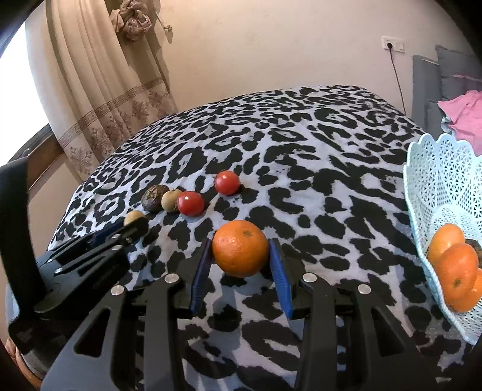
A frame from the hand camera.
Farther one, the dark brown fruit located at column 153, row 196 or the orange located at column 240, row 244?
dark brown fruit
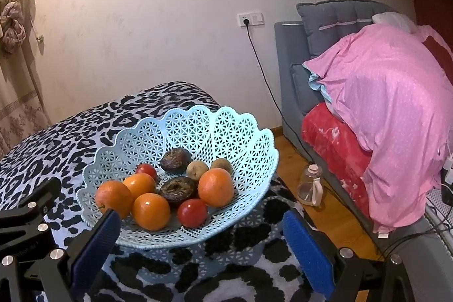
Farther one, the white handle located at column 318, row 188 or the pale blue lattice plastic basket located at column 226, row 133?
white handle
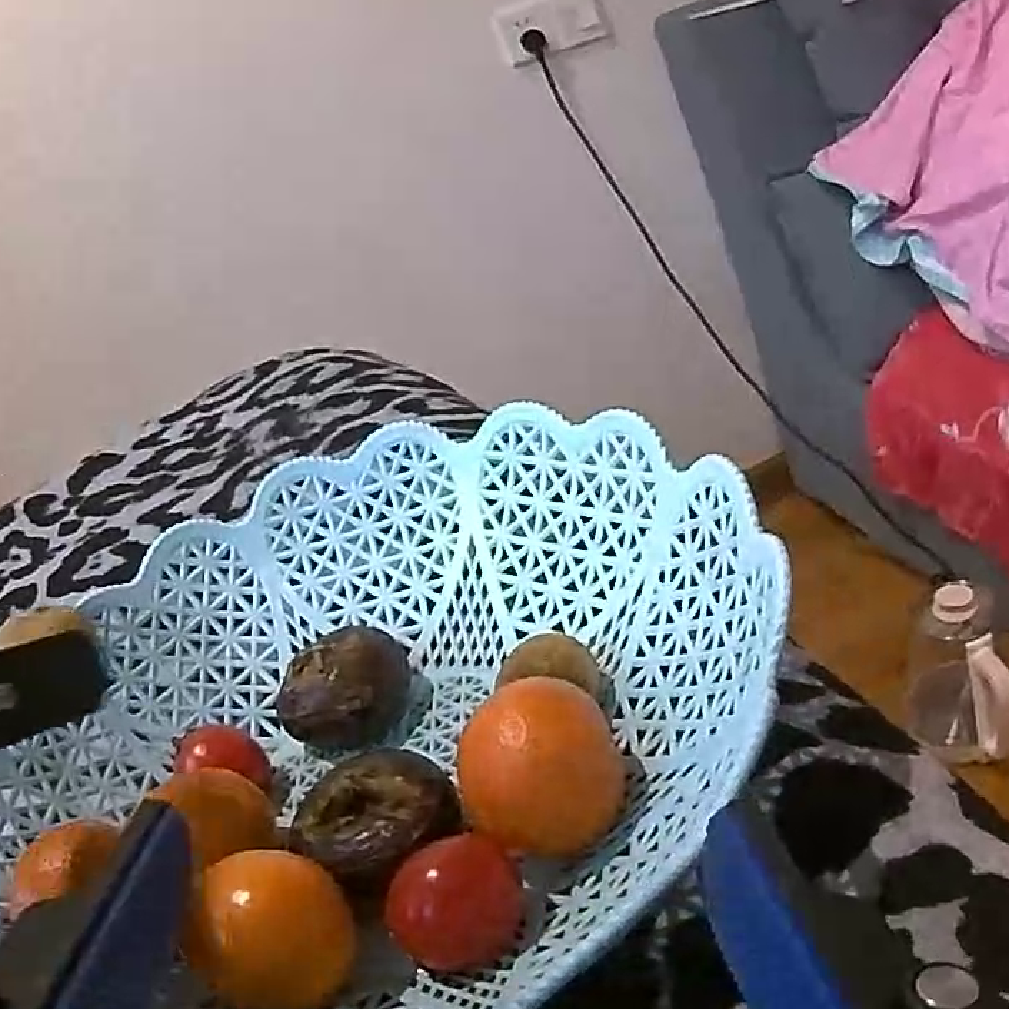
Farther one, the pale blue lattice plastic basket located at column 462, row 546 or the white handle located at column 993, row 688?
white handle
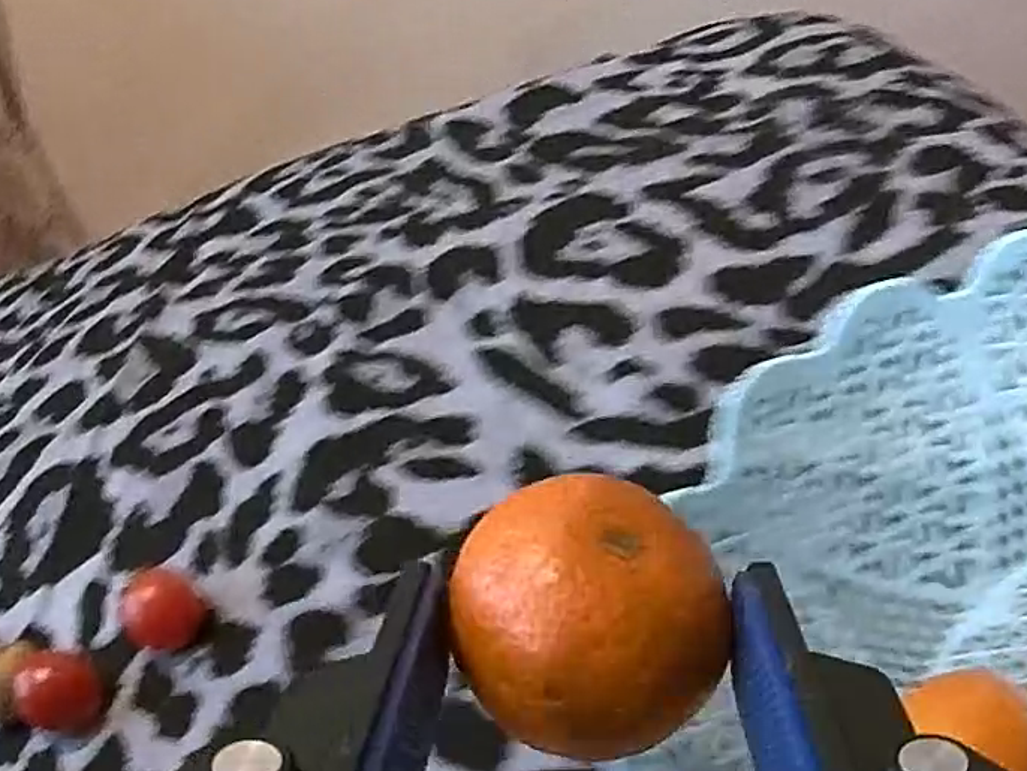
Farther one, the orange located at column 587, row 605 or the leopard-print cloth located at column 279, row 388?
leopard-print cloth
